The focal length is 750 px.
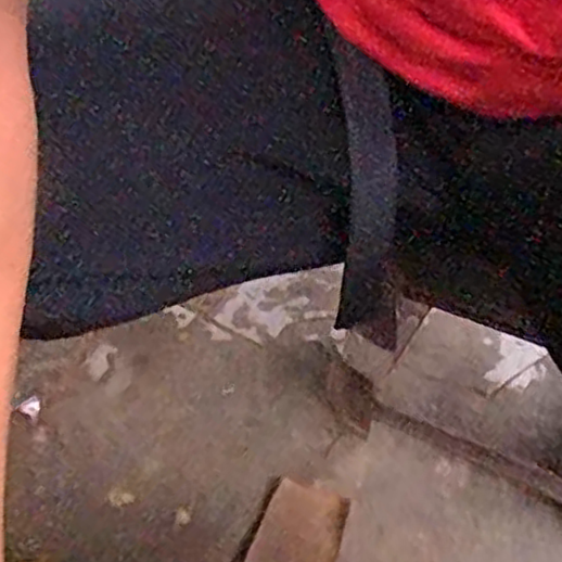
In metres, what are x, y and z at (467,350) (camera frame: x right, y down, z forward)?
(0.190, 0.072, 0.768)

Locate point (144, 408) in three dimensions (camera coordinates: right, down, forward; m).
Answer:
(-0.135, 0.126, 0.745)

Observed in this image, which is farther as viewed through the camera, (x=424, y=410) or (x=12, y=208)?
(x=424, y=410)

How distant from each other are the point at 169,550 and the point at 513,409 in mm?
348

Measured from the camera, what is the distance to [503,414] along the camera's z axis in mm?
723

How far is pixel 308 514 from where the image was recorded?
0.67 m

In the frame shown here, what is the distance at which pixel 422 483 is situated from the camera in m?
0.69

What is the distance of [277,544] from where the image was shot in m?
0.65

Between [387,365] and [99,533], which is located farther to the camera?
[387,365]

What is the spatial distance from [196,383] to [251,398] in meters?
0.06

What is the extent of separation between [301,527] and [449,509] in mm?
136

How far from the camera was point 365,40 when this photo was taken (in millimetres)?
367

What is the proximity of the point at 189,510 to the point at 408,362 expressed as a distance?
259 mm

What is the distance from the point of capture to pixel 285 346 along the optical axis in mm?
783

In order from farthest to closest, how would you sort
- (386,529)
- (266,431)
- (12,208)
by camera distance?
(266,431), (386,529), (12,208)

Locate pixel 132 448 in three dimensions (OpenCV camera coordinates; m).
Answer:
(-0.141, 0.160, 0.719)

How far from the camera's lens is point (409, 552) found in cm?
65.1

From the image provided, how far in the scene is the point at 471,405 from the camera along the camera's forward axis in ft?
2.40

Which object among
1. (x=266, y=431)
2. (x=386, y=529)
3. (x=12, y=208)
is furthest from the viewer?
(x=266, y=431)

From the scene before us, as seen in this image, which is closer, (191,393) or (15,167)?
(15,167)

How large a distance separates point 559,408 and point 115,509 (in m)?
0.43

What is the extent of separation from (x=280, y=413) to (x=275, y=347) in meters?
0.08

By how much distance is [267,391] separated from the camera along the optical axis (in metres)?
0.76
